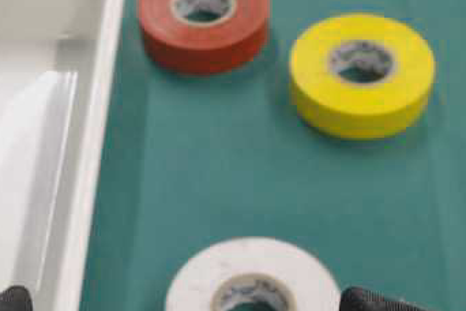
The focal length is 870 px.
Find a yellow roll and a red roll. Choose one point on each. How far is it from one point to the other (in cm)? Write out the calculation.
Yellow roll: at (361, 67), depth ~ 47.2 cm
Red roll: at (205, 10), depth ~ 49.2 cm
Difference across the image ~ 9.2 cm
Depth difference = 49.2 - 47.2 = 2.0 cm
Distance = sqrt(difference across the image**2 + depth difference**2) = sqrt(9.2**2 + 2.0**2) = 9.4 cm
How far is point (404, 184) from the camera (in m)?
0.429
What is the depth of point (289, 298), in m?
0.375
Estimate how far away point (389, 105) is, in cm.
43.3
